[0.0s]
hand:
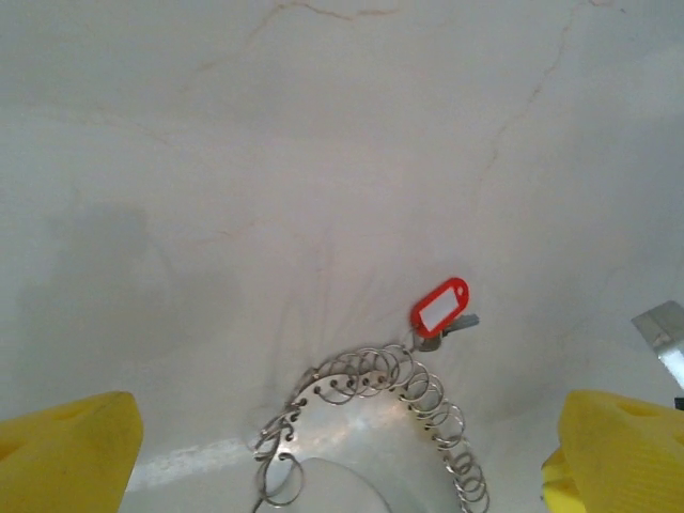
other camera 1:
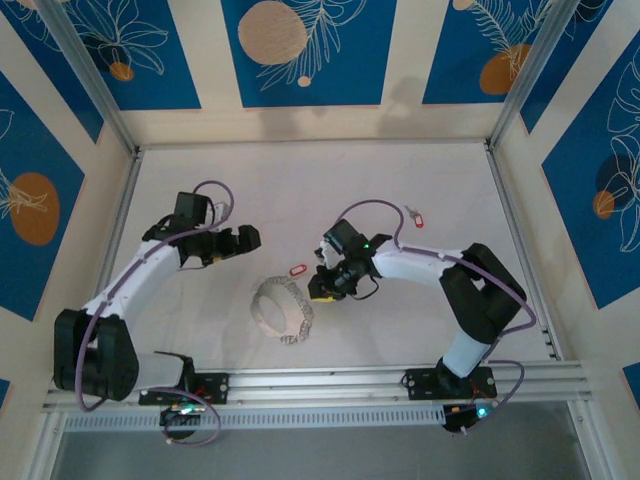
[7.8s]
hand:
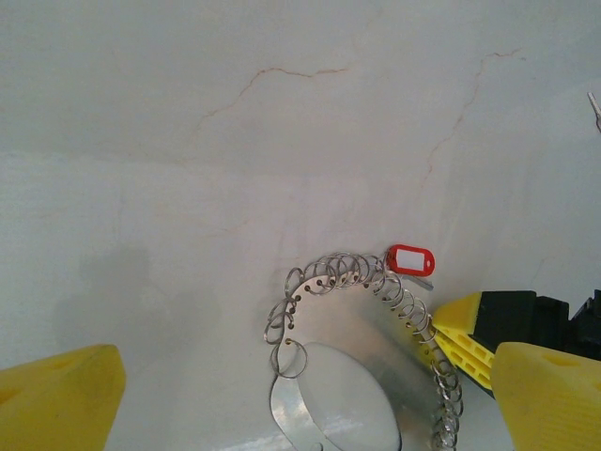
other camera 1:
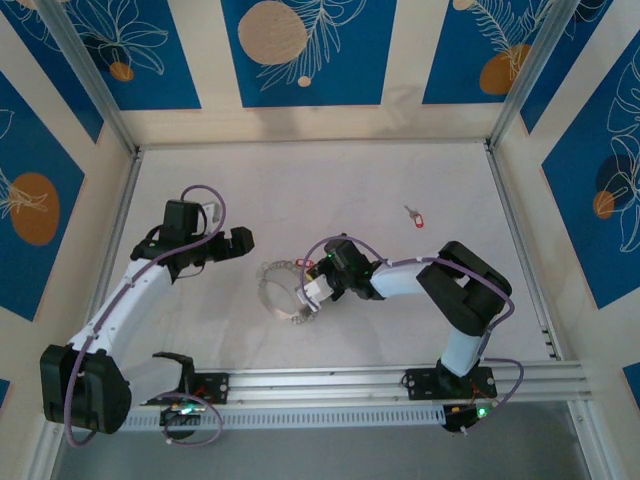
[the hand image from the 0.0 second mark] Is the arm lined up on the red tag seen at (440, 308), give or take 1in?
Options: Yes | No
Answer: No
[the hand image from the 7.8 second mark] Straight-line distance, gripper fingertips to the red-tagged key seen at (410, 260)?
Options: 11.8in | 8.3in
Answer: 8.3in
